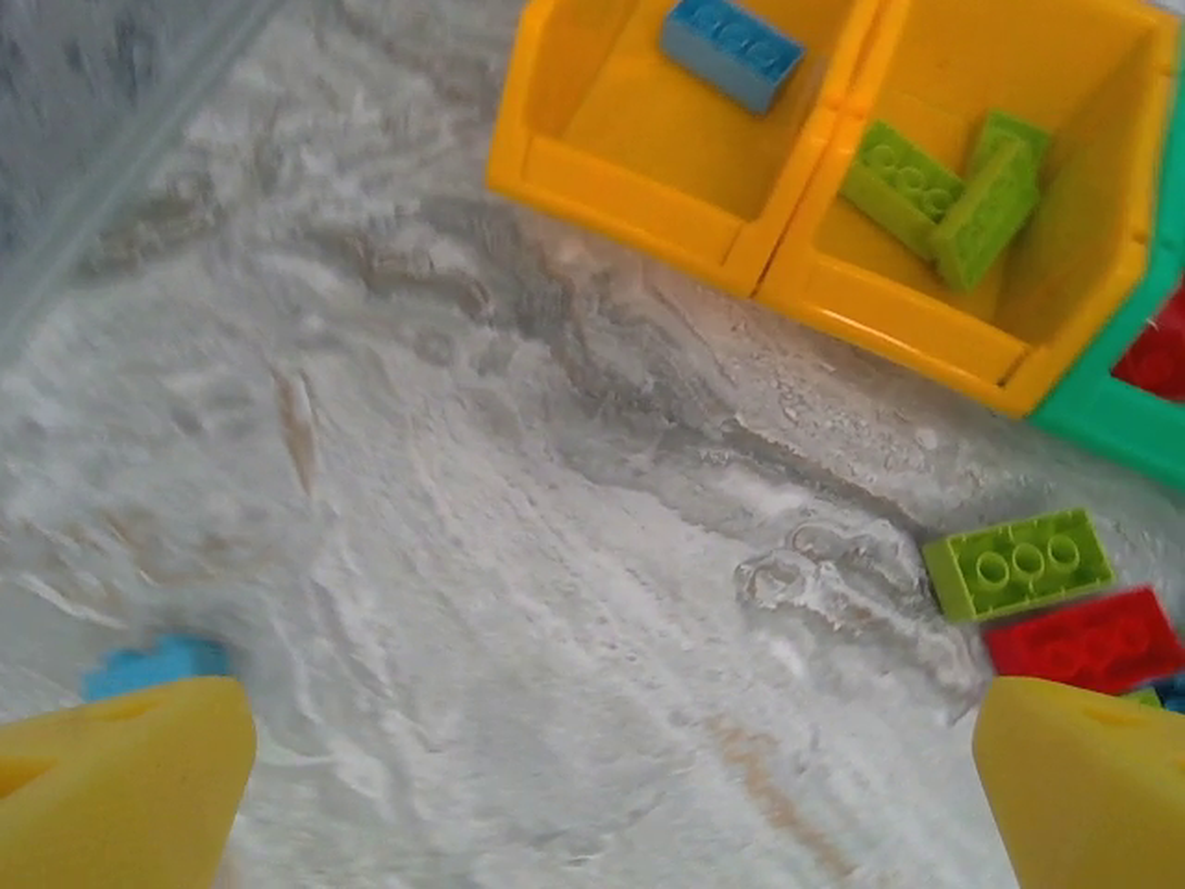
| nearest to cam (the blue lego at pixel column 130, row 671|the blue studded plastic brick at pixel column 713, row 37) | the blue lego |
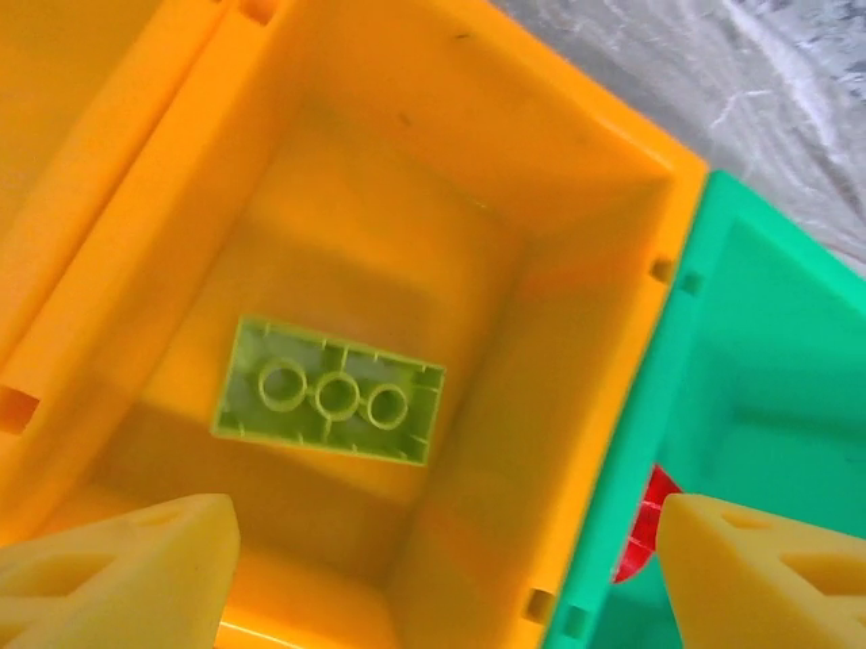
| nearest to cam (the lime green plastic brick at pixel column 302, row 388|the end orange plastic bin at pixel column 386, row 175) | the lime green plastic brick |
